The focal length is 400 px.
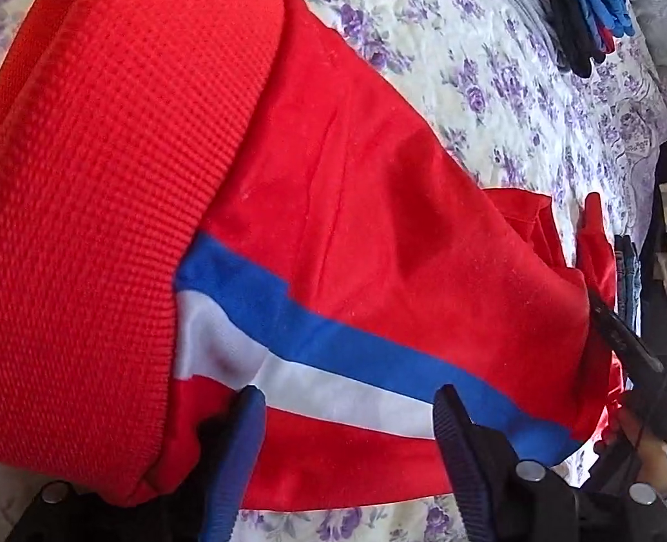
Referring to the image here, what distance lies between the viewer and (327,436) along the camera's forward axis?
12.4 cm

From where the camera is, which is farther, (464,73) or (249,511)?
(464,73)

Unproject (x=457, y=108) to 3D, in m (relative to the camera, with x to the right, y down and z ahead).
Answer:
(0.075, -0.101, 0.221)

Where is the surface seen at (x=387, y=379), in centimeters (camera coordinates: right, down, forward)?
(2.0, 4.1, 14.5)

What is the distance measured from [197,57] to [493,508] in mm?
99

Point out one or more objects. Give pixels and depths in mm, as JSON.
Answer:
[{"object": "floral bedspread", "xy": [417, 2], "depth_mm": 206}, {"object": "wide ribbed waistband", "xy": [94, 182], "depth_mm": 44}]

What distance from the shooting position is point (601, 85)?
1.883ft

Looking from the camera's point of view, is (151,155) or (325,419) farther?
(325,419)

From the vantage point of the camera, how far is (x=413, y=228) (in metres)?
0.153

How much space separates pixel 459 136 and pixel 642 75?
2.541ft

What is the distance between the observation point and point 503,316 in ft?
0.634

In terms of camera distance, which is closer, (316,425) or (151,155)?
(151,155)

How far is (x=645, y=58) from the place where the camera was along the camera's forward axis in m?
0.600

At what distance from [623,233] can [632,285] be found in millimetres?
158

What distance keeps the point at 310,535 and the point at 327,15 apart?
8.34 inches

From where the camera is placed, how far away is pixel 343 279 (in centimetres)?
13.2

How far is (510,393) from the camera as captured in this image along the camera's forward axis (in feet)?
0.686

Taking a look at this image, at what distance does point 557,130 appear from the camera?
0.363 meters
